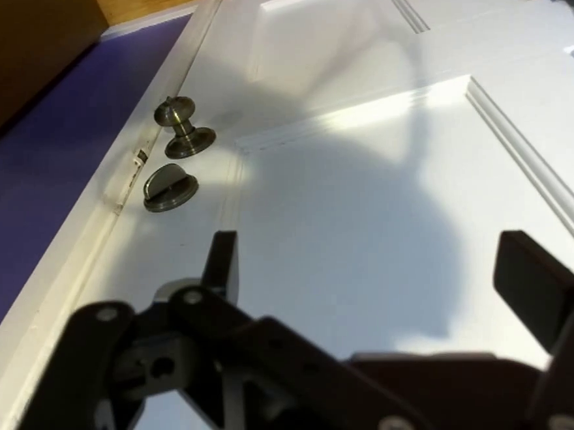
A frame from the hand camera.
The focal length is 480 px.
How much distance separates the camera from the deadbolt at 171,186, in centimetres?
52.1
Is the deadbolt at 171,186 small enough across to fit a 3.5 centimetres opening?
No.
